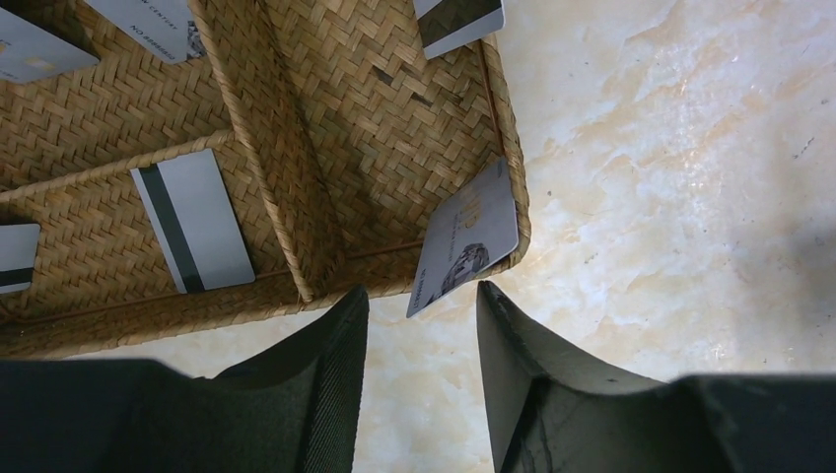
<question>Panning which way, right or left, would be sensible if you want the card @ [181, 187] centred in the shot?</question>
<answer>left</answer>
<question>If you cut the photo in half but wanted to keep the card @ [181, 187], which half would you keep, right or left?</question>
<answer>left</answer>
